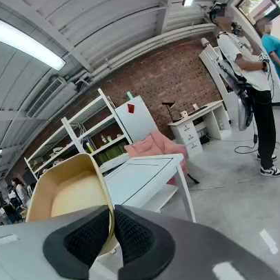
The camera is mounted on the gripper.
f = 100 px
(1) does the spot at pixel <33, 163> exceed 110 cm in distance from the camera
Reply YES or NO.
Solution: YES
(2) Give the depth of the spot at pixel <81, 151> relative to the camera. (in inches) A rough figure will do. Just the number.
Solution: 78
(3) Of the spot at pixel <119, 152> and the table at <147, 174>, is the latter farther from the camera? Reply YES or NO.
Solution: NO
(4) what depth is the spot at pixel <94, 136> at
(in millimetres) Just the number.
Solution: 2613
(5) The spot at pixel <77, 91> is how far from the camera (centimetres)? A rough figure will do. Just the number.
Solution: 232
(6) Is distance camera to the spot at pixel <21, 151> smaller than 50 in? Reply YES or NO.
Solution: NO
